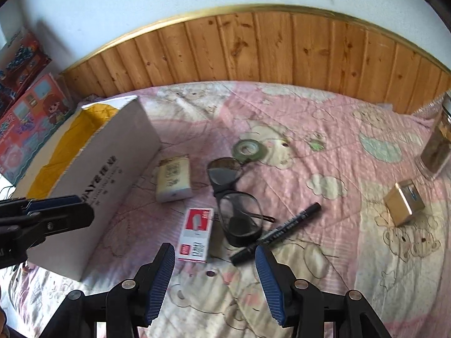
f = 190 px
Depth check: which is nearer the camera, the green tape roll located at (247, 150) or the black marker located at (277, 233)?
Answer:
the black marker
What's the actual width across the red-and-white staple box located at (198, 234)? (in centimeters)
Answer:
roughly 3.8cm
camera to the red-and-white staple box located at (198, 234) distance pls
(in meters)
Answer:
roughly 0.230m
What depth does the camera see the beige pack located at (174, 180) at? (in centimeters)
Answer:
roughly 27.4cm
